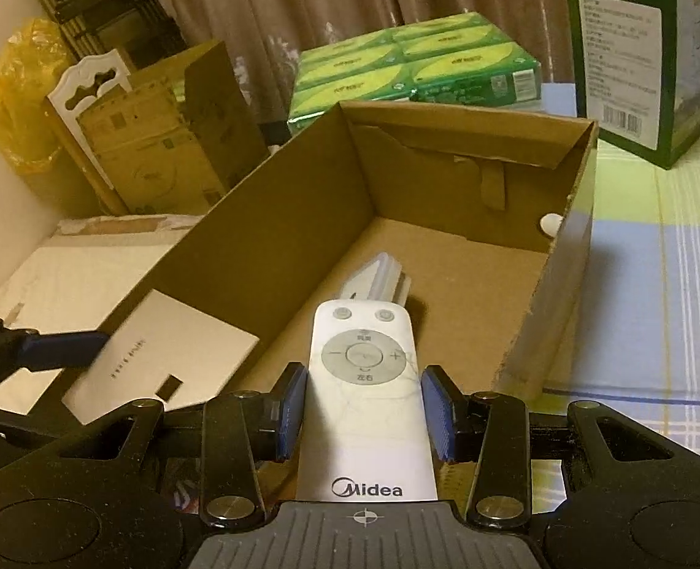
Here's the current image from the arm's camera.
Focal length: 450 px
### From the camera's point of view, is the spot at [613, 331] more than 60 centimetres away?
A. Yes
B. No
B

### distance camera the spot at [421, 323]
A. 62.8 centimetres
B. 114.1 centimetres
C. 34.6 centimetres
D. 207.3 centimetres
C

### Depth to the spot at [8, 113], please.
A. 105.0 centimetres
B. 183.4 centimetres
A

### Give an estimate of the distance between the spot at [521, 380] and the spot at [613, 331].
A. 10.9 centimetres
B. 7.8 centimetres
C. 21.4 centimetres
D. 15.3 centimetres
D

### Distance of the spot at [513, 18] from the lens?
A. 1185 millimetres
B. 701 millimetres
A

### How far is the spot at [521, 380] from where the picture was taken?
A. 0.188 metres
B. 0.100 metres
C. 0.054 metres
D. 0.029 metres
A

